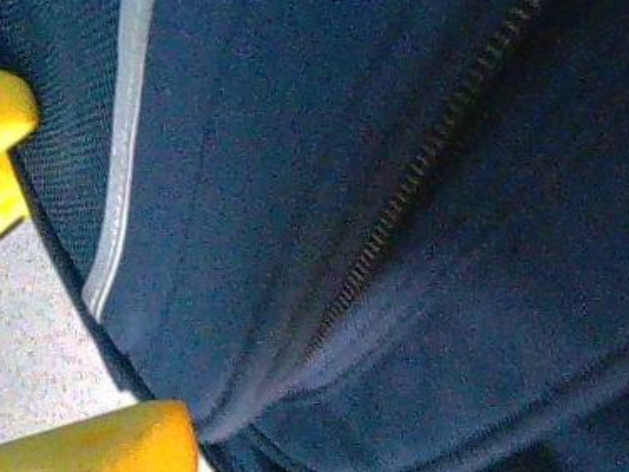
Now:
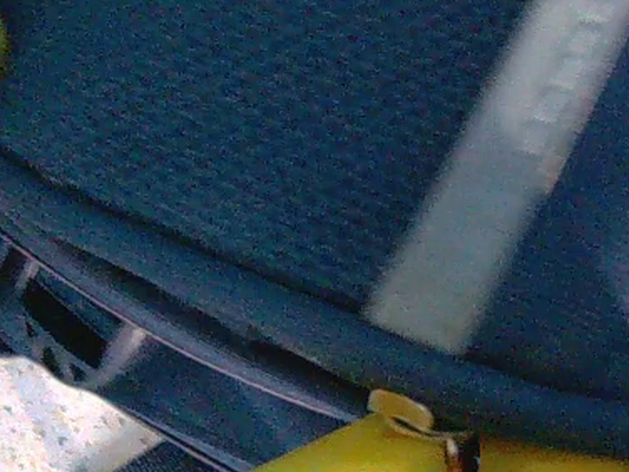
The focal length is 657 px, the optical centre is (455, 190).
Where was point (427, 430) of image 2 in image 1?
on the gripper
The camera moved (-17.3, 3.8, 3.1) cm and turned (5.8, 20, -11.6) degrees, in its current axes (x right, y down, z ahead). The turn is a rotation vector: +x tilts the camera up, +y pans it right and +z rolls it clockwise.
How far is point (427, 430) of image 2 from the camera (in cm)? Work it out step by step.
In image 1: it moves with the camera, so can't triangulate
Depth by eye: about 7.5 cm
